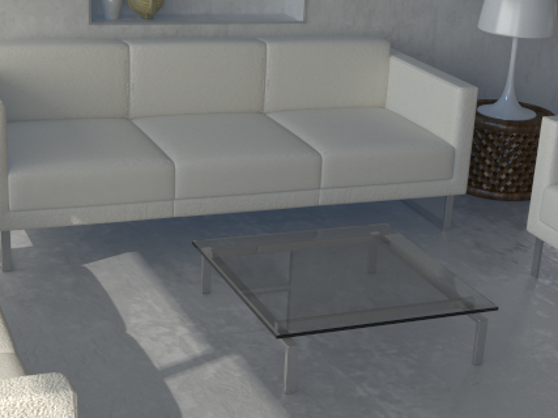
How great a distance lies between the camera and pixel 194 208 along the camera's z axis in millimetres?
4231

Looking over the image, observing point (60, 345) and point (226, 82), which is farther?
point (226, 82)

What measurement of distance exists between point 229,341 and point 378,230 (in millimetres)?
771

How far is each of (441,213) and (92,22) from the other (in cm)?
162

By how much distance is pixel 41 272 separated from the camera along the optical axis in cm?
407

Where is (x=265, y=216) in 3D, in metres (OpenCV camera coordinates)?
(-0.05, 0.03, 4.75)

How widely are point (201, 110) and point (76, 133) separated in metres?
0.61

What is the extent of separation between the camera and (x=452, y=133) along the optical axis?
4560 millimetres

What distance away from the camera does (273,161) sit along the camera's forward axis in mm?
4273

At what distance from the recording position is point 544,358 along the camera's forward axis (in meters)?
3.60

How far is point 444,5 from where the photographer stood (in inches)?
208

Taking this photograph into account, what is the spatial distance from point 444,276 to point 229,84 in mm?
1473

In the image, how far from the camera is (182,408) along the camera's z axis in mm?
3200

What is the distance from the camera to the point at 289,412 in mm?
3204

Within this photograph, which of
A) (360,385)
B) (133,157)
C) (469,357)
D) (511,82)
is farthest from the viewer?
(511,82)

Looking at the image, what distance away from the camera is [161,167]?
412 cm

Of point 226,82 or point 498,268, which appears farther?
point 226,82

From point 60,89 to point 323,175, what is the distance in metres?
1.06

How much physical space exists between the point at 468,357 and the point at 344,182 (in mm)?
1057

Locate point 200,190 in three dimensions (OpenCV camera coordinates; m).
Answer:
(-0.28, -0.07, 4.20)

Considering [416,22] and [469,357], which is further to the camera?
[416,22]

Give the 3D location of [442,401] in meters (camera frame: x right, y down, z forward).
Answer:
(0.47, 0.56, 3.30)

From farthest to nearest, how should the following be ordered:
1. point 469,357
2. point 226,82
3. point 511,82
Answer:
point 511,82, point 226,82, point 469,357
